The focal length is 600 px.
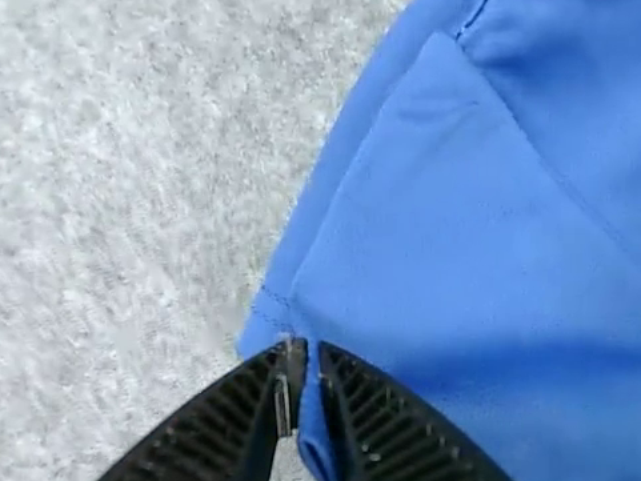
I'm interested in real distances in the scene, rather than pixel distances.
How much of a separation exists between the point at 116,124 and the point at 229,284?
0.059m

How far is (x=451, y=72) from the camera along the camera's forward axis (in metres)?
0.157

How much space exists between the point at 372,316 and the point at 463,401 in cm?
3.2

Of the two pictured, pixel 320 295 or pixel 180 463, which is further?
pixel 320 295

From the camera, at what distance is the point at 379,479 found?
0.091 m

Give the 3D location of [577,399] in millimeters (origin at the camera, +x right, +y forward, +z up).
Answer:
(67, 155, -41)

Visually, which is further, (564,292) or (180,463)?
(564,292)

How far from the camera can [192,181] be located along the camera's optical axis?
186 mm

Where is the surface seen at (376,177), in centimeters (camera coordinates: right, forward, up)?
(1.5, 16.1, 1.7)

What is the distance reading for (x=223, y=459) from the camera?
0.313 ft

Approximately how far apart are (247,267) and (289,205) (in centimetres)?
2.4

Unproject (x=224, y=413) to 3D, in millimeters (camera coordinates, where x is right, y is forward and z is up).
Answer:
(-17, 106, -30)

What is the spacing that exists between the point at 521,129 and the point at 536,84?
0.012m

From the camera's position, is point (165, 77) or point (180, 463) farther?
point (165, 77)

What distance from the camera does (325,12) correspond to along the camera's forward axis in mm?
179

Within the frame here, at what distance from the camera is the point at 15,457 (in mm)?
204

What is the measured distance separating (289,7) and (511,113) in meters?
0.071

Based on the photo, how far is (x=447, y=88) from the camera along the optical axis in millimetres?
158

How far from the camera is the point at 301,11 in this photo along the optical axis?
7.03 inches

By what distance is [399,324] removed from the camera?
0.155m
